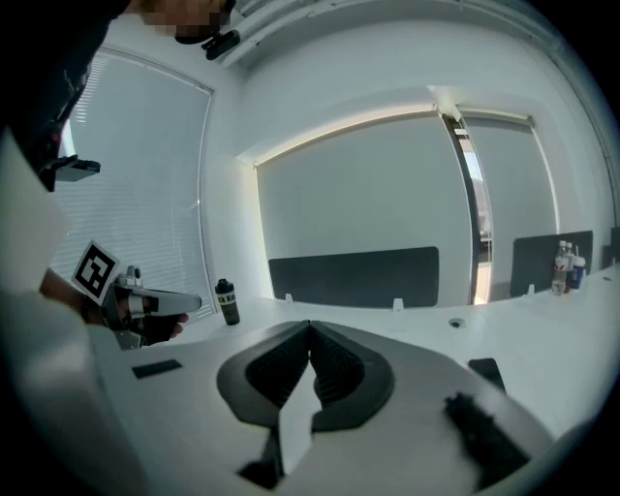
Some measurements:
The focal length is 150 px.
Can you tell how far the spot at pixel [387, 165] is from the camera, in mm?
The spot at pixel [387, 165] sits about 668 mm away.
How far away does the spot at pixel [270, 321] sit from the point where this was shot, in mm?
Close to 609 mm.
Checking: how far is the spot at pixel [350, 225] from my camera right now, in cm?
78.4 cm.
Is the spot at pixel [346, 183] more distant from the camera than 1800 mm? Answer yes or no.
No
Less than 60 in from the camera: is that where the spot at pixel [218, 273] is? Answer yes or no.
Yes
